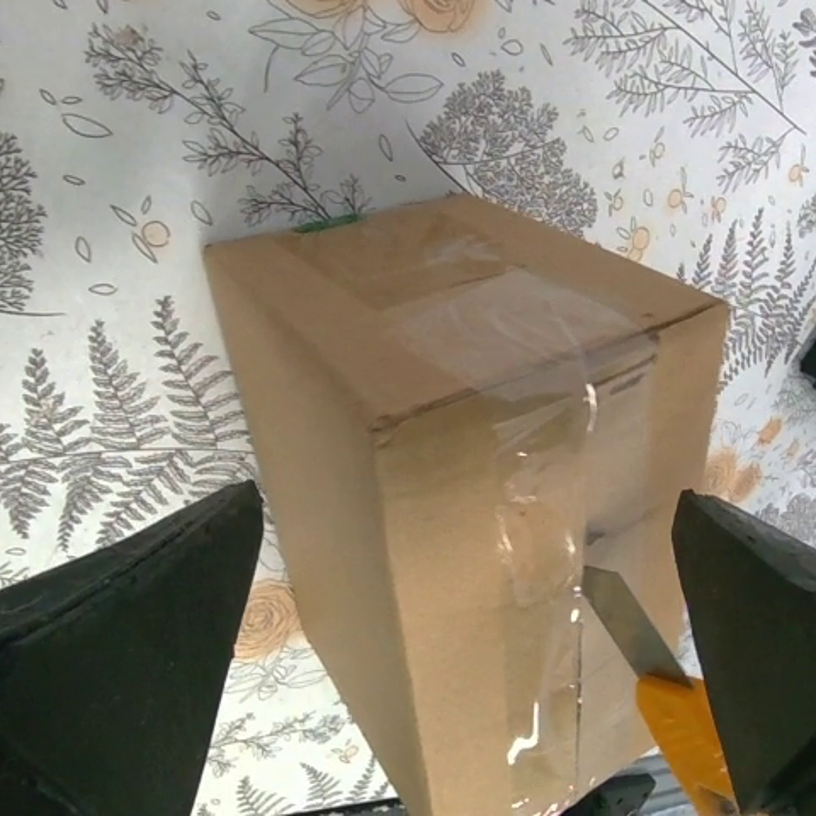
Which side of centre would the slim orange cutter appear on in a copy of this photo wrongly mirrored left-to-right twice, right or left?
right

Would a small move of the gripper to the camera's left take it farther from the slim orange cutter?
yes

